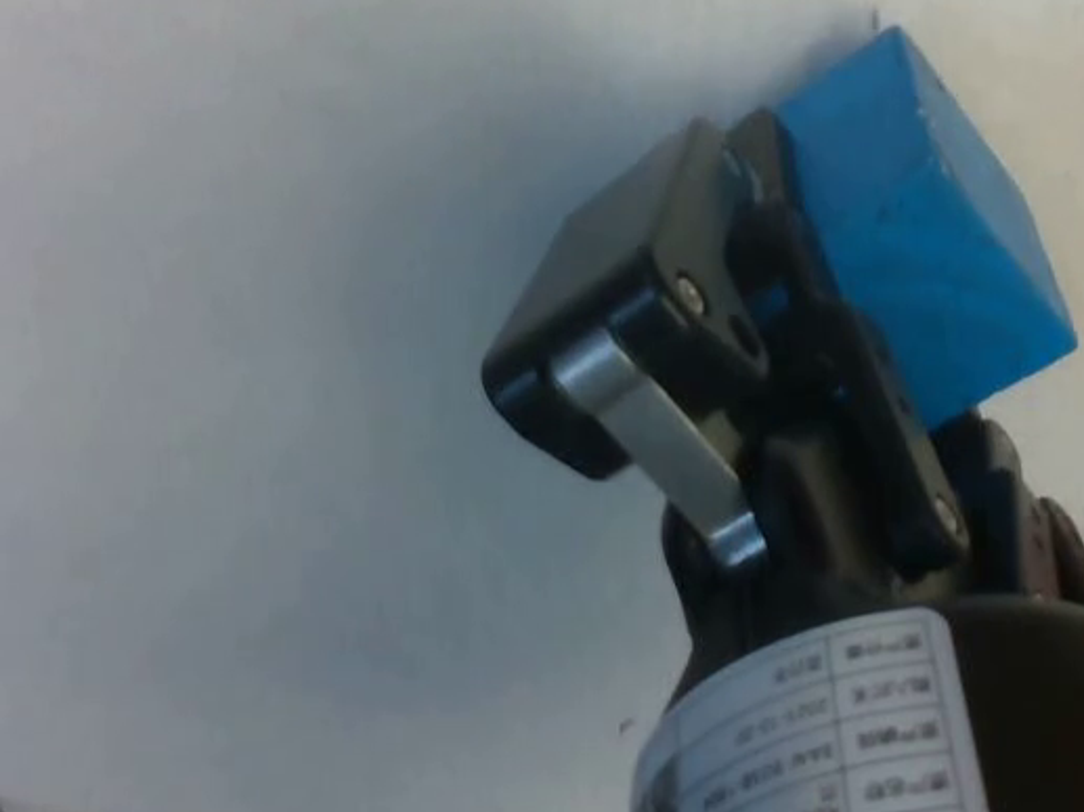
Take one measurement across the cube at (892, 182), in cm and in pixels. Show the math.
Physical size ≈ 7.3 cm
Endpoints: (822, 72), (1018, 380)
Apparent size = √((1018 - 822)² + (380 - 72)²) = 365 px
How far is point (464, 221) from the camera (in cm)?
29.4
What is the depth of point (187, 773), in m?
0.451
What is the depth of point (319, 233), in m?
0.298
